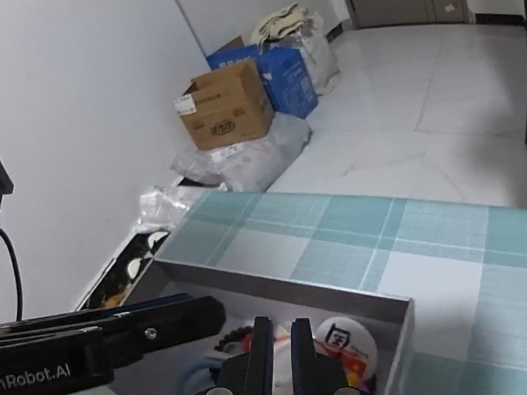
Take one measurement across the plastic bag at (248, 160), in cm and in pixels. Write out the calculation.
Physical span ≈ 40.9 cm
Opposite edges: (199, 181), (309, 136)
Span in the image = sqrt((309 - 199)^2 + (181 - 136)^2) = 119 px
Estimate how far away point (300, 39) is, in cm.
119.8
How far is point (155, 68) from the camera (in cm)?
101.0
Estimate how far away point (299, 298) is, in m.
0.19
